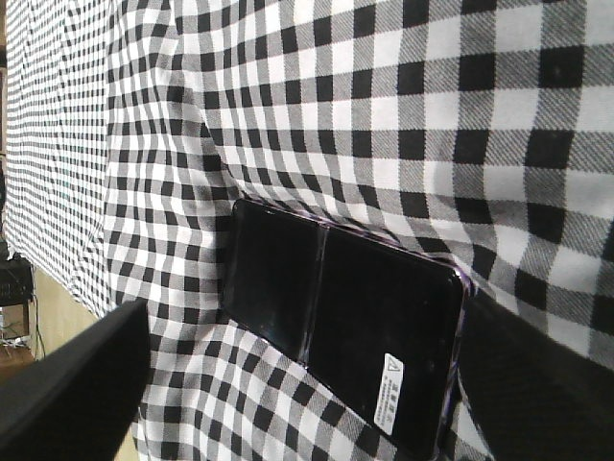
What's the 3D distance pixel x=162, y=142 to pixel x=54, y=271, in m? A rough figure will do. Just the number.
0.67
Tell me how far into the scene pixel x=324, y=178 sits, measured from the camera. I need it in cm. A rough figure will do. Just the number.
20
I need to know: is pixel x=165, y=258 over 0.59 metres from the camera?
no
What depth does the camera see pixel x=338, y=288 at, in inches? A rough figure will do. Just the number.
8
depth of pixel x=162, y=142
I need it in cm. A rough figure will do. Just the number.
32
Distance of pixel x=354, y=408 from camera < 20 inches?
yes
